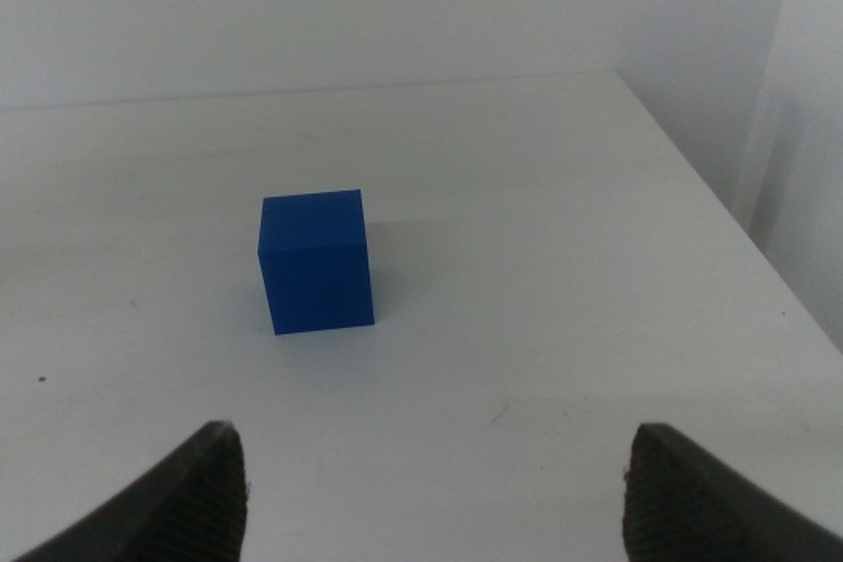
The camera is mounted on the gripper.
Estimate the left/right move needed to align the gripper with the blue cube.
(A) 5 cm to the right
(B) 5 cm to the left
B
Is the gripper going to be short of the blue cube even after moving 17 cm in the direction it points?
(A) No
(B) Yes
B
